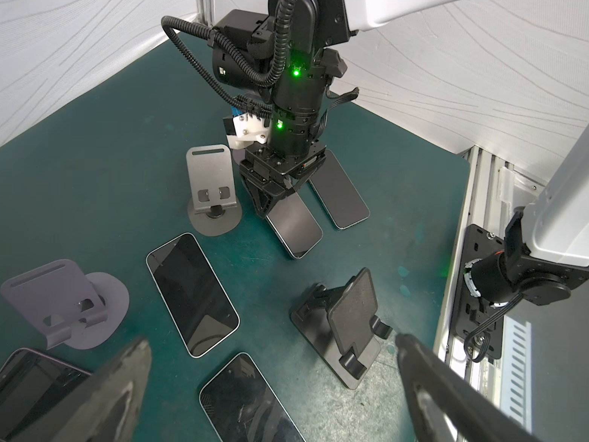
- i need the depth for the grey round-foot metal stand at 211,173
Say it as you would aloud.
- Thirty-four centimetres
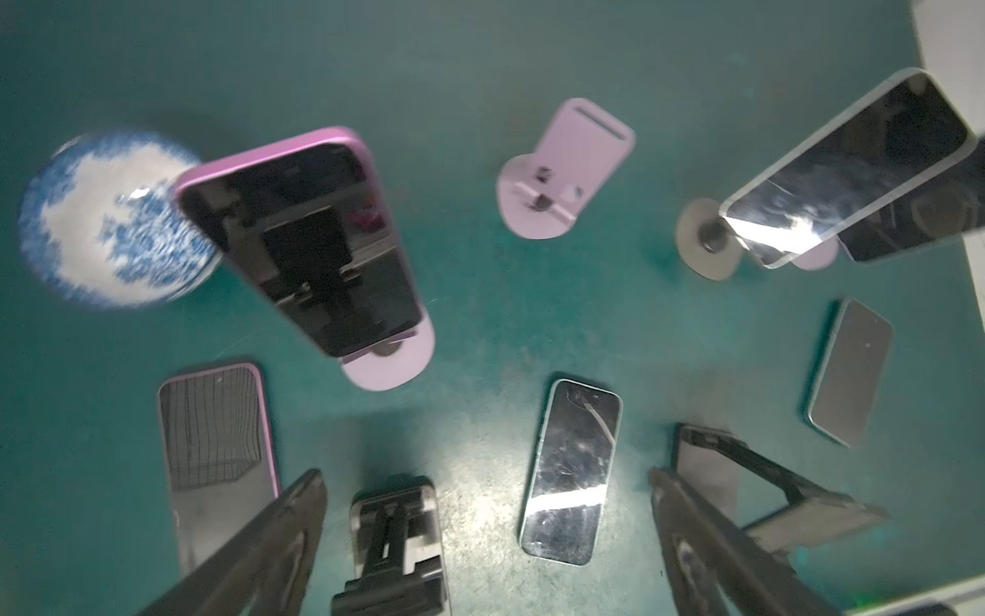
- i need the depth for the purple-cased phone at 304,239
Say it as you would aloud.
- Sixteen centimetres
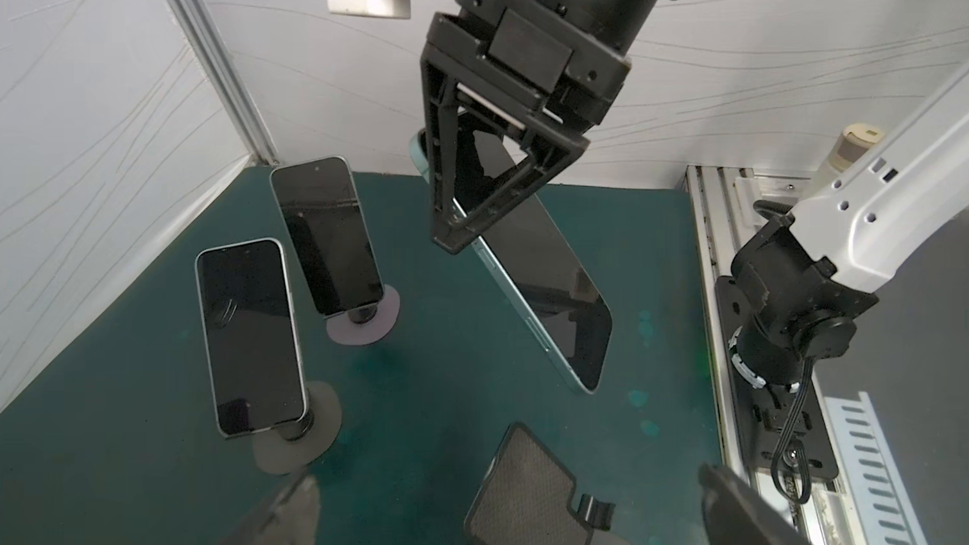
- i need the depth for the stand at 525,512
Say it as you would aloud.
- Twenty-six centimetres
